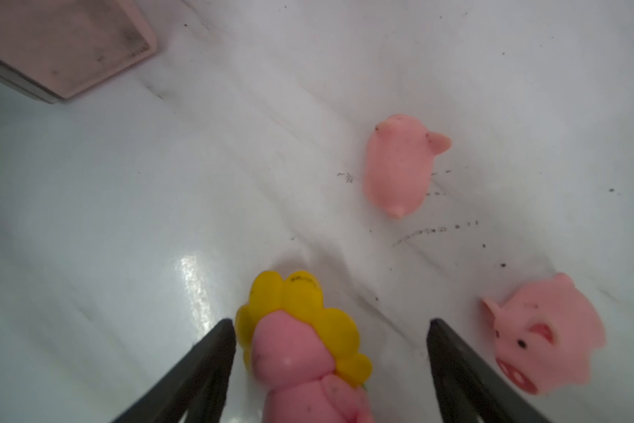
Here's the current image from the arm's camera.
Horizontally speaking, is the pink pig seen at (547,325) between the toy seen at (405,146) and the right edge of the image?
yes
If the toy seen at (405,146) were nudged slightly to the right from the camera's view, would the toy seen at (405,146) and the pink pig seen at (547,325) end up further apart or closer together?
closer together
